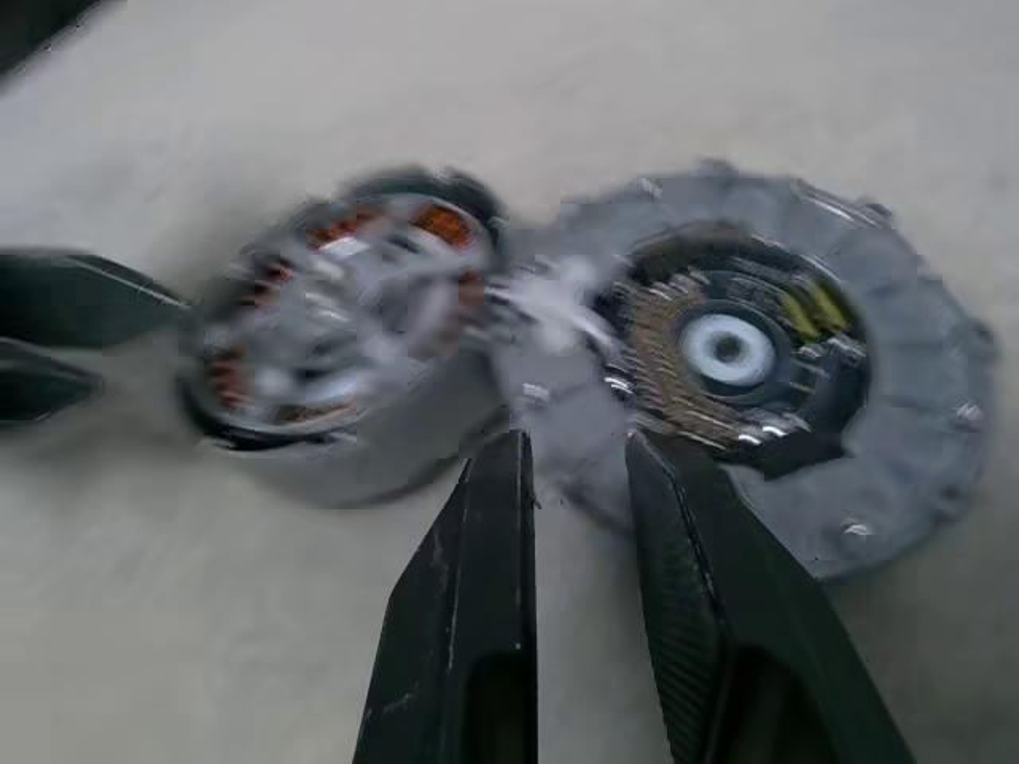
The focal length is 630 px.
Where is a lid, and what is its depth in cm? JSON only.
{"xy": [750, 357], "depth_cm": 11.7}
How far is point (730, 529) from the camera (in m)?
0.069
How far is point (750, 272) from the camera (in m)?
0.125
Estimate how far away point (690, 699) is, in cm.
6.6
